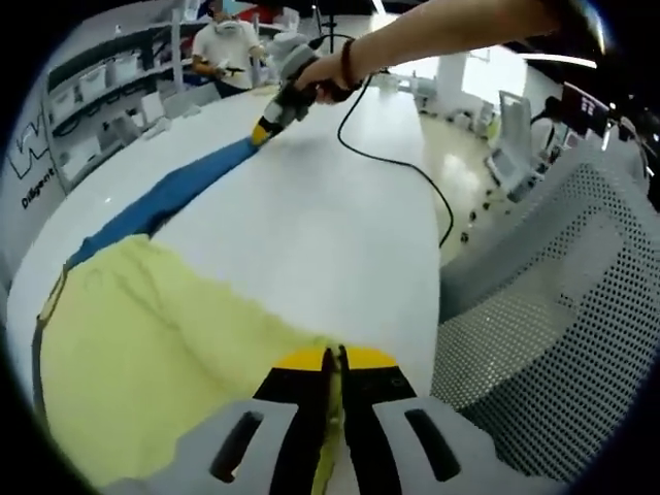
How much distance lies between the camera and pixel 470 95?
3336 mm

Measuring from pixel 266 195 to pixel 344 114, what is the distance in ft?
1.432

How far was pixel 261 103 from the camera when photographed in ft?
2.333

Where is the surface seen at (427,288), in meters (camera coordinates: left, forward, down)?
(-0.073, 0.160, 0.032)

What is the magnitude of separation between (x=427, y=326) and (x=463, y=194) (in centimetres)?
215.9

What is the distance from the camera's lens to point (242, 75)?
1.091 meters

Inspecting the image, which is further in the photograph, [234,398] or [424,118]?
[424,118]

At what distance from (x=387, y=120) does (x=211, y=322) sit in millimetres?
597

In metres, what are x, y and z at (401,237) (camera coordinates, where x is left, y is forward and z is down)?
(-0.062, 0.198, -0.009)

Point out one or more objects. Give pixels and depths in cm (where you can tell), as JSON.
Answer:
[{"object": "pale yellow fabric garment", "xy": [155, 351]}, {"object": "blue panel", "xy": [175, 196], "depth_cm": 23.3}]

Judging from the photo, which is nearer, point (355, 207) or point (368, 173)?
point (355, 207)

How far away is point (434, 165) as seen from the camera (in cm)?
223.2

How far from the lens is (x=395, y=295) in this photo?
0.155m

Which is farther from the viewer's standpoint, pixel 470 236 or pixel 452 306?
pixel 470 236

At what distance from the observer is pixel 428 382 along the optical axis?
0.110m

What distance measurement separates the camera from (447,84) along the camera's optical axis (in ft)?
11.447

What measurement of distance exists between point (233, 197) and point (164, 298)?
0.143 m

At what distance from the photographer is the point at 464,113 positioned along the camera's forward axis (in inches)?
145.19
